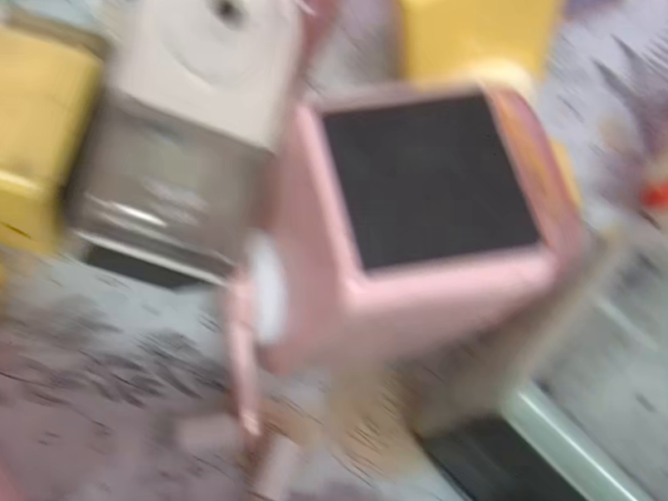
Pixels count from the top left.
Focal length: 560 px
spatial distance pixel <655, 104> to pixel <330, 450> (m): 0.218
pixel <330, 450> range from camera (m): 0.196
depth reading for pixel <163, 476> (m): 0.171
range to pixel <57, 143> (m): 0.156
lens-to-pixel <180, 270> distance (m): 0.155
